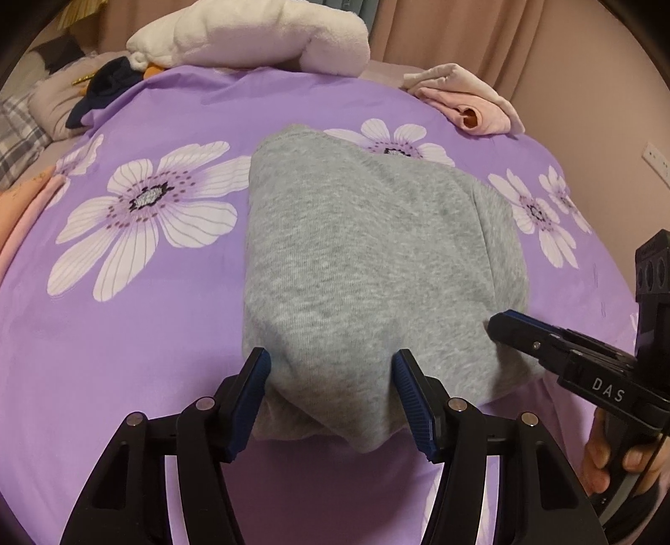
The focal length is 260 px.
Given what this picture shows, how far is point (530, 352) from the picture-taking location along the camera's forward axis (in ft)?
0.387

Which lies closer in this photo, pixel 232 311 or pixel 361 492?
pixel 361 492

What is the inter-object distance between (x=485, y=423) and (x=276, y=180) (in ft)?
0.534

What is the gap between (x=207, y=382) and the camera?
0.125 m

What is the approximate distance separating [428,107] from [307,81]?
270mm

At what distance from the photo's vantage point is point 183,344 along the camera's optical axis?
13.5 cm

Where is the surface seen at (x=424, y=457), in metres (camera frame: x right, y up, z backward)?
(0.052, -0.105, -0.115)

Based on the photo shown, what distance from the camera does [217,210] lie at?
0.709 feet

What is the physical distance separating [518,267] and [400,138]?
332 mm

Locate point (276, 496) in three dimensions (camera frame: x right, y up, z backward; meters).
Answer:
(-0.030, -0.112, -0.092)

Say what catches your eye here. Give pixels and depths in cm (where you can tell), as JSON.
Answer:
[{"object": "folded grey knit garment", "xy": [360, 251], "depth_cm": 12.3}, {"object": "purple flowered bedspread", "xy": [124, 328], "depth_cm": 13.0}, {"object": "white plush blanket", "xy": [260, 32]}]

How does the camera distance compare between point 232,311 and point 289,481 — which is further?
point 232,311

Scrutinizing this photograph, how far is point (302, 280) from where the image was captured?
0.109 metres

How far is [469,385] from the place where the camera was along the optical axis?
0.132 metres

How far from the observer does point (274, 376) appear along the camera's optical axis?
0.098 metres

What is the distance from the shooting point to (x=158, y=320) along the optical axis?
0.461ft

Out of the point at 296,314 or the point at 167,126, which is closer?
the point at 296,314

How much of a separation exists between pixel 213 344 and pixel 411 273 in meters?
0.123
